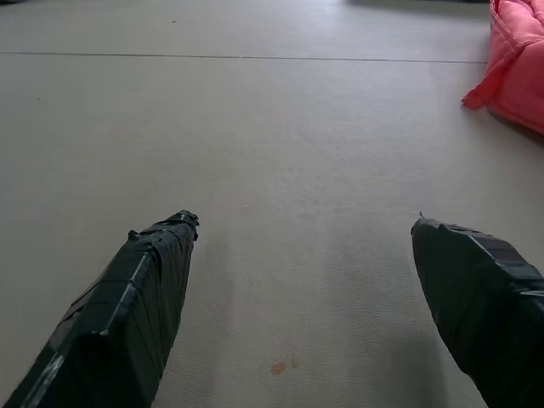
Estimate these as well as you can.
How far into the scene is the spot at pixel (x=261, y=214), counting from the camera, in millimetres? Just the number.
138

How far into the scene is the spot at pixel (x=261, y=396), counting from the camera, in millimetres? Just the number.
90

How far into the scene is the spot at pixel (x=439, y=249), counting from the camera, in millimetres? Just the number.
82

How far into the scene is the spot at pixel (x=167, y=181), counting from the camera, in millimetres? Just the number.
152

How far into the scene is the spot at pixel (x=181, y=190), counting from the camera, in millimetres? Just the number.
147

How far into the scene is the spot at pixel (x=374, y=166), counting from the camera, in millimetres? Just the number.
158

